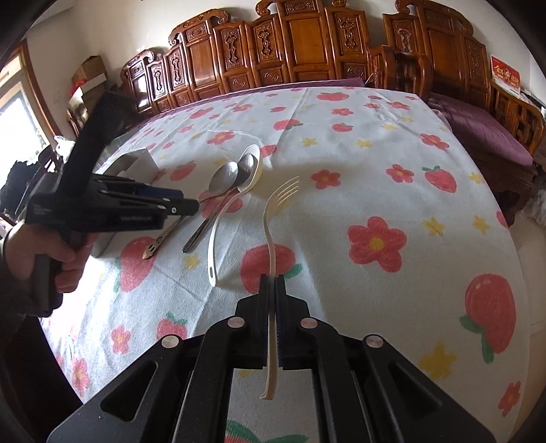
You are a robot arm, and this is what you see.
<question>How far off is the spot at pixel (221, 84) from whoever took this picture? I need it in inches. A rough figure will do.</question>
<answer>44 in</answer>
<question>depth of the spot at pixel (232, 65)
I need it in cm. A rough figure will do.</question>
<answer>101 cm</answer>
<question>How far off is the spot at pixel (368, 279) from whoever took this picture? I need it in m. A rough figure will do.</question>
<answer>0.15 m</answer>
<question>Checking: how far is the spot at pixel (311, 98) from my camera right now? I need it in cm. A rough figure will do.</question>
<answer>43 cm</answer>
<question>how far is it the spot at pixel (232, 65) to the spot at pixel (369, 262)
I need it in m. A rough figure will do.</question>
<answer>1.40 m</answer>
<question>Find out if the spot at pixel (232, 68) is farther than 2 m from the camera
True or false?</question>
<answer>false</answer>
